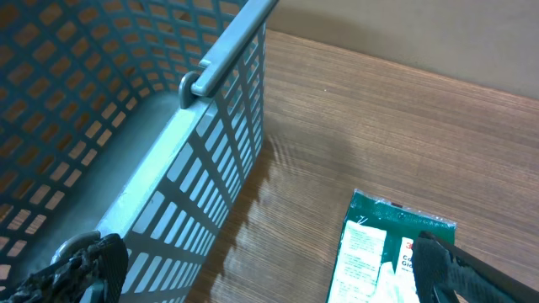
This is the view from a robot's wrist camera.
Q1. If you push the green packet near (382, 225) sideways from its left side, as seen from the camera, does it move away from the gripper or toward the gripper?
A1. Away from the gripper.

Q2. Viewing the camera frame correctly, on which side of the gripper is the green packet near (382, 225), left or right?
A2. Right.

